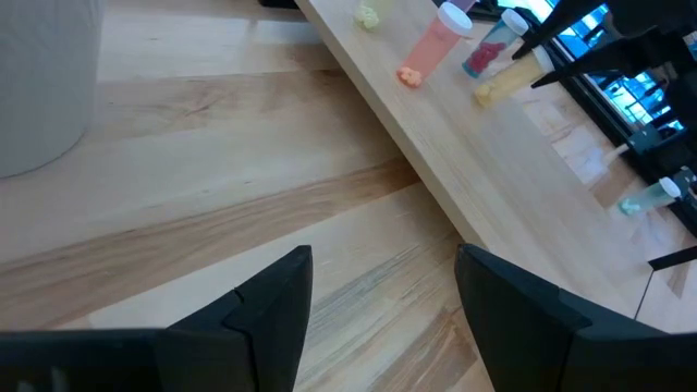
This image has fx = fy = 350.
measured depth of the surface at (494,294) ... 3.2 inches
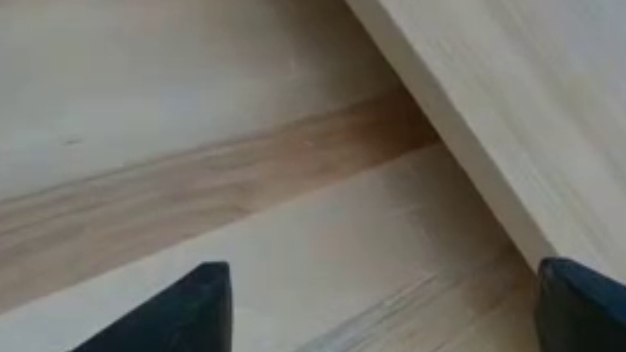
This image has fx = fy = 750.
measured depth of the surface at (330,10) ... 12.5 inches
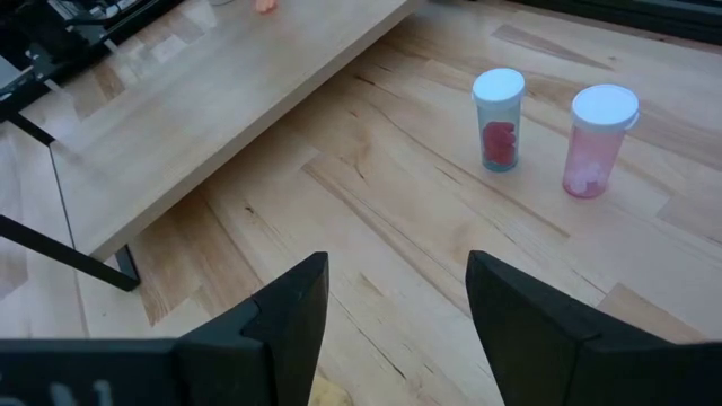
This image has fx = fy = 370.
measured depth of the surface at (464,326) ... 7.7 inches
